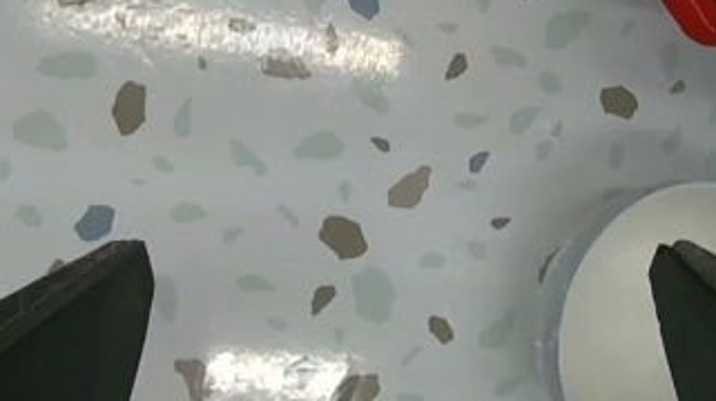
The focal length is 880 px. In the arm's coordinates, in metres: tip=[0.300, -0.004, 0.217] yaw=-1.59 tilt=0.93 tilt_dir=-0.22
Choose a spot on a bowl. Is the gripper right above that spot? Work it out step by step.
Bowl: at (603, 355)
Where the gripper would land: (267, 203)
Offset right in the picture: about 0.141 m
Offset up in the picture: about -0.066 m
Picture right, in the arm's axes = (cos(yaw), sin(yaw)) = (cos(-1.59), sin(-1.59)) = (-0.019, -1.000)
Picture up, in the arm's axes = (-sin(yaw), cos(yaw)) = (1.000, -0.019)
Move = offset right * picture right + offset up * picture up = 0.141 * (-0.019, -1.000) + (-0.066) * (1.000, -0.019) = (-0.069, -0.140) m
New position = tip + move = (0.300, -0.004) + (-0.069, -0.140) = (0.231, -0.144) m
Distance to move = sqrt((-0.069)^2 + (-0.140)^2) = 0.156 m
Lined up (within 0.02 m)? 0.156 >= 0.02, so no
